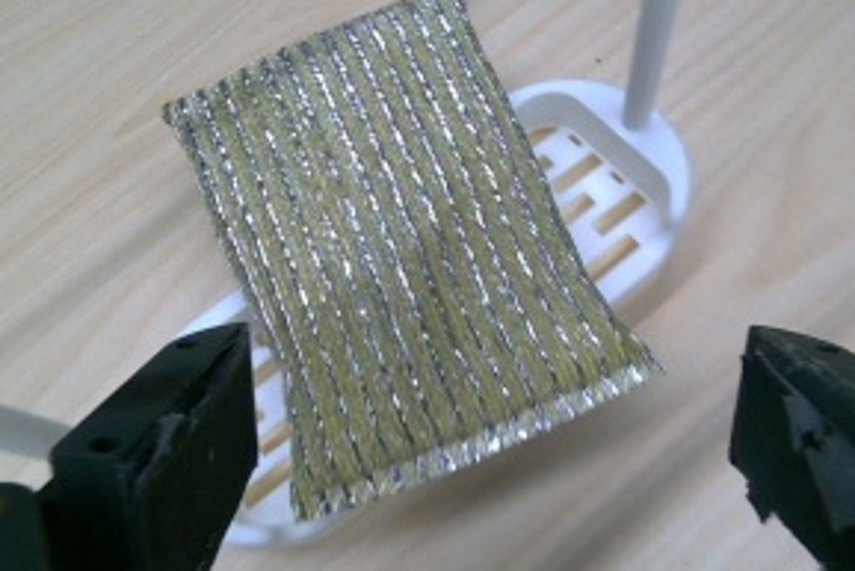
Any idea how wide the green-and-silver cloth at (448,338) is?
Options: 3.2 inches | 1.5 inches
3.2 inches
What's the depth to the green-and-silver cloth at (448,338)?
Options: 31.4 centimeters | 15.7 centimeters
15.7 centimeters
